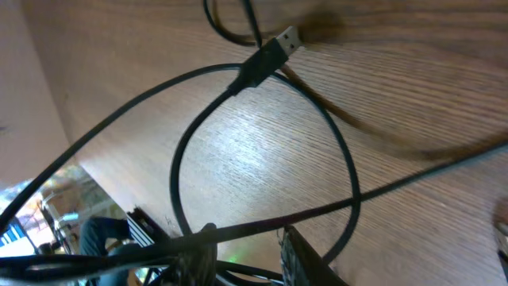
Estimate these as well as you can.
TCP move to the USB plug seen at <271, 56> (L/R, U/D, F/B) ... right 1.0cm, up 5.6cm, forward 7.1cm
